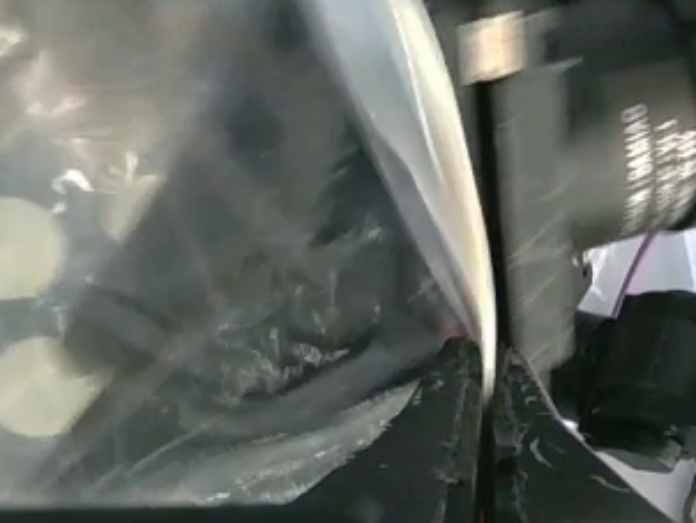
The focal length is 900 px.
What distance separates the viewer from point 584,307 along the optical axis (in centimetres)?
58.7

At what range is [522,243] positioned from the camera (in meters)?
0.151

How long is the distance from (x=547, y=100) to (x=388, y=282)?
0.135ft

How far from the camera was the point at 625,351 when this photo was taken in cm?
44.2

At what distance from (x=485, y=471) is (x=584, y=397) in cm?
38.1

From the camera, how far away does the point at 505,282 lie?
15.6 cm

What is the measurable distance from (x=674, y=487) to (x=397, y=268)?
734 millimetres

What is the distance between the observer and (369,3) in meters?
0.125

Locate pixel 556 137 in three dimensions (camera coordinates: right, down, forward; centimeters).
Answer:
(3.4, -2.1, 14.5)

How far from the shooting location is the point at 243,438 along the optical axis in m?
0.173

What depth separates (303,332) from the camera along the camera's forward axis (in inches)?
6.49

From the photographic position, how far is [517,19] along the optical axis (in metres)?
0.130

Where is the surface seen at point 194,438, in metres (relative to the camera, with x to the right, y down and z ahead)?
(-0.028, 0.033, 0.175)

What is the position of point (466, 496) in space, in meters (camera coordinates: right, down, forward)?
(0.011, 0.022, 0.084)

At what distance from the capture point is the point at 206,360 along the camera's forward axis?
0.171 metres

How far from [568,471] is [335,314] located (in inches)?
3.06

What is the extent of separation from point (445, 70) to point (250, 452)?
0.083m
